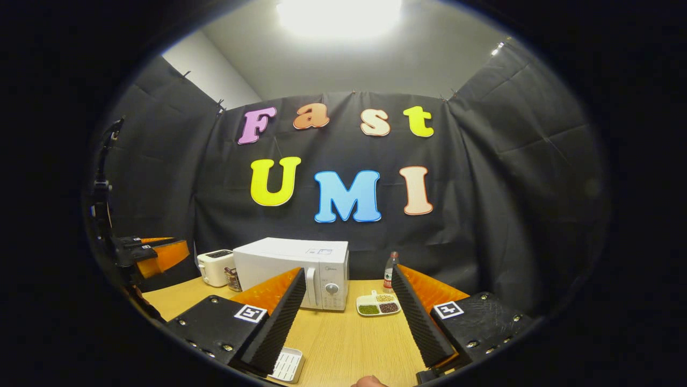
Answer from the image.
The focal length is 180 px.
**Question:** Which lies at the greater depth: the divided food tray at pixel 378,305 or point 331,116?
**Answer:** point 331,116

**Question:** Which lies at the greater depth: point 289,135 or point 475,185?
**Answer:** point 289,135

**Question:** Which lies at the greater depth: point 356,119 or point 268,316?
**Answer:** point 356,119

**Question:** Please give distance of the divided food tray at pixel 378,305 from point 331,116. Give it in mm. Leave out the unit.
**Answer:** 1132

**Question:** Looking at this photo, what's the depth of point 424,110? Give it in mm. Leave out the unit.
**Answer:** 960

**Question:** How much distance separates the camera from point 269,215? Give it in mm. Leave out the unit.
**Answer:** 882

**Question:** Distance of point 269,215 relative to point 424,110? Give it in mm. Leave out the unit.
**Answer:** 1243

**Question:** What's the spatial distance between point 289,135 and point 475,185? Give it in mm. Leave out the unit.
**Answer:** 1137

